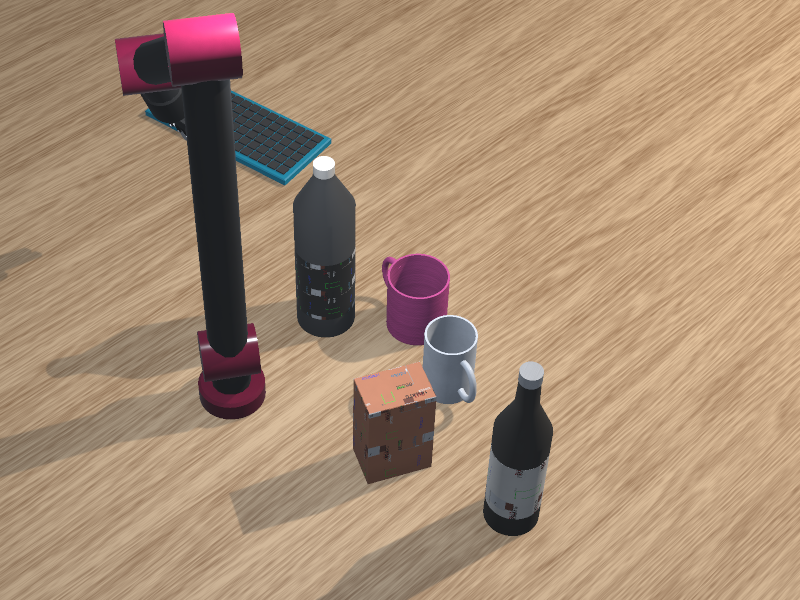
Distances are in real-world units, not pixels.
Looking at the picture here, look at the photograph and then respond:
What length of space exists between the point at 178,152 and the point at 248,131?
123 millimetres

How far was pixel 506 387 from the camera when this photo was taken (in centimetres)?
214.2

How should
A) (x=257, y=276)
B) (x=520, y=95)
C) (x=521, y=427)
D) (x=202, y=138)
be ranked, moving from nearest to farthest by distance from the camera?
(x=202, y=138) → (x=521, y=427) → (x=257, y=276) → (x=520, y=95)

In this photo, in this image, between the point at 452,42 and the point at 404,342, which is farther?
the point at 452,42

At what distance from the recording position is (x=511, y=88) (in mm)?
2604

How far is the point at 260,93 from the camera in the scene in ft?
8.451

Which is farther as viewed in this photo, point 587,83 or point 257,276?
point 587,83

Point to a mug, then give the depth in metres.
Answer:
(448, 367), 2.057 metres

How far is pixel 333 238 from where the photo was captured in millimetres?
2046

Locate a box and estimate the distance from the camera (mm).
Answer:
(393,422), 1935 mm

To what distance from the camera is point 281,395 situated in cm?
212.1

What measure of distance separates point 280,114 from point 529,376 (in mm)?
929

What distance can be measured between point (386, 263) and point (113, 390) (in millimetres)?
443

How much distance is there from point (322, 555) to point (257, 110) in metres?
0.891

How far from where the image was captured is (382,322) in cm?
222.1

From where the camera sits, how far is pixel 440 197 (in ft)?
7.907

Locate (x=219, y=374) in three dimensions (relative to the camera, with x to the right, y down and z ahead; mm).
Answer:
(-249, 103, 2022)

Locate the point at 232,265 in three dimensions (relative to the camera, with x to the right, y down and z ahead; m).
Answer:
(-0.215, -0.044, 1.880)

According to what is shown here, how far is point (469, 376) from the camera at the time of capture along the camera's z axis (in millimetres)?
2041
